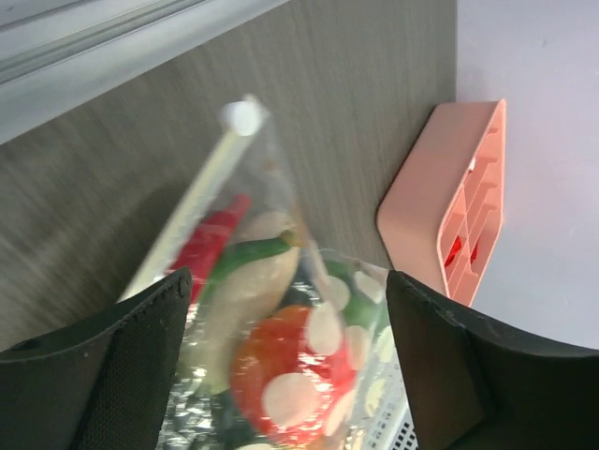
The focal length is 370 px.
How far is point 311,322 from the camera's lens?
0.651ft

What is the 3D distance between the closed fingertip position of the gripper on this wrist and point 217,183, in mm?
57

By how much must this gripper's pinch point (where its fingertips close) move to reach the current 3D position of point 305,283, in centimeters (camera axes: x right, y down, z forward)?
(0.6, 1.4, 5.8)

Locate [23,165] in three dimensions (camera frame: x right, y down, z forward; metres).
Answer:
(-0.125, -0.028, 0.164)

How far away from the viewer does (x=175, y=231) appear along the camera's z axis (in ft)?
0.543

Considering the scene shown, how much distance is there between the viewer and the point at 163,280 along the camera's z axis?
4.87 inches

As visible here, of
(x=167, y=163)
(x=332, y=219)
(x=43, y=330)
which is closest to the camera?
(x=43, y=330)

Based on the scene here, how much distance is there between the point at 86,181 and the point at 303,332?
13.7 cm

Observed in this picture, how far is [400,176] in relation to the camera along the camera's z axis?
457 mm

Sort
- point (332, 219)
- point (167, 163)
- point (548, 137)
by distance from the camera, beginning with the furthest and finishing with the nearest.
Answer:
1. point (548, 137)
2. point (332, 219)
3. point (167, 163)

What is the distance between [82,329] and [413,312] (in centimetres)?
8.7

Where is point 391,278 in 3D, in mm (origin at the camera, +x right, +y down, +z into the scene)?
(33, 19, 132)

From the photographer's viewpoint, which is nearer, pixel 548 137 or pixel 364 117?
pixel 364 117

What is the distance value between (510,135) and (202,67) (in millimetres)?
520

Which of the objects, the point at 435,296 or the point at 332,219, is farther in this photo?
the point at 332,219

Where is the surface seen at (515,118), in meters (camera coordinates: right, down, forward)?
(0.323, -0.163, 0.548)

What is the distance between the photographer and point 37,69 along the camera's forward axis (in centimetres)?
16.6

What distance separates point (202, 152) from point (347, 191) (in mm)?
188

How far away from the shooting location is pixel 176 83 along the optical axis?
21.2 centimetres

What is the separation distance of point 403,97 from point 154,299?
0.408 meters

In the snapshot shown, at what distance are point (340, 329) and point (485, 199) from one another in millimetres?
521

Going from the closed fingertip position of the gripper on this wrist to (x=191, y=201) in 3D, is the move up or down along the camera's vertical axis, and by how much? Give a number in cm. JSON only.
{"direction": "up", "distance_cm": 3.0}

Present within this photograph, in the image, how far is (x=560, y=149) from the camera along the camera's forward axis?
53.7cm

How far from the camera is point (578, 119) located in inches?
19.65

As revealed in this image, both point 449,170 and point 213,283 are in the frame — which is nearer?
point 213,283

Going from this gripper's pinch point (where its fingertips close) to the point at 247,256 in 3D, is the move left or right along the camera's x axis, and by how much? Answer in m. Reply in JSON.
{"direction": "left", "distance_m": 0.026}

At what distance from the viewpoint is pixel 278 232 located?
0.212m
